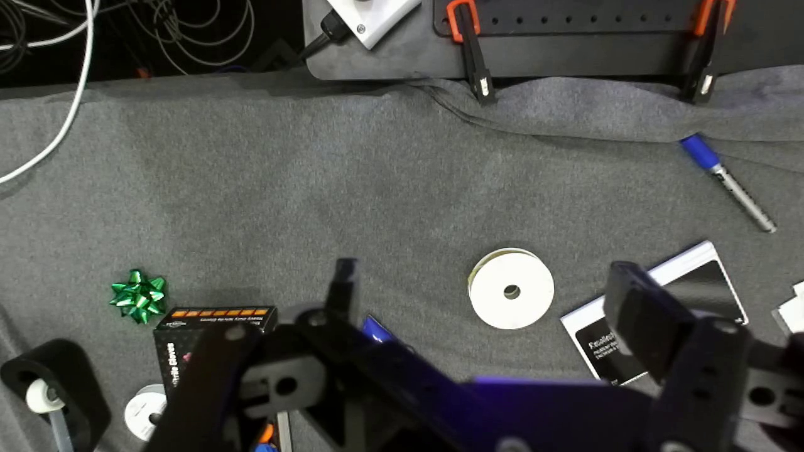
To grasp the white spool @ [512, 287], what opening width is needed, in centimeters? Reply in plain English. From the image, the width of the white spool @ [512, 287] is estimated at 10.2 centimeters.
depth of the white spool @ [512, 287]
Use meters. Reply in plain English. The white spool @ [512, 287] is at a depth of 0.573 meters.
